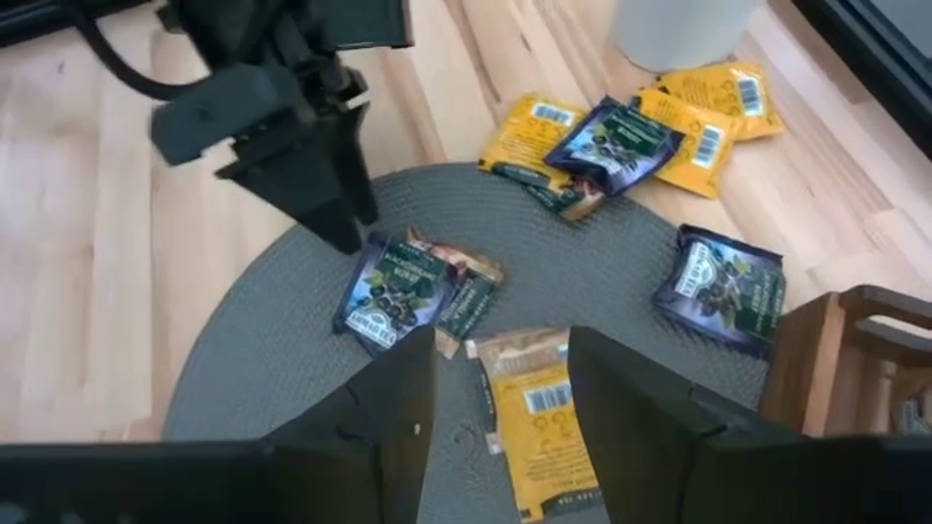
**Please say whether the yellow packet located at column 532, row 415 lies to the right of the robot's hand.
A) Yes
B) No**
A

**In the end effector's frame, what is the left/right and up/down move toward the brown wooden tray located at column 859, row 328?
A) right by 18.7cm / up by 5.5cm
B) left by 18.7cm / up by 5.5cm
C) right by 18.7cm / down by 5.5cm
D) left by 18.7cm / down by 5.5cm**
C

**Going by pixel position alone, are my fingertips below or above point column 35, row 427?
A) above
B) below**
A

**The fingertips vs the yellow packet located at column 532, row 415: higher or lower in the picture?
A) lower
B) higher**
B

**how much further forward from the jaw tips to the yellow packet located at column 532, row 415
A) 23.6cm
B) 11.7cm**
B

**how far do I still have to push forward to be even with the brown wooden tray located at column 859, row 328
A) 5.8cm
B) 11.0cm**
B

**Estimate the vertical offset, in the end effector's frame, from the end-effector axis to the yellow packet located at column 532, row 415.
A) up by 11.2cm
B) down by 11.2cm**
B

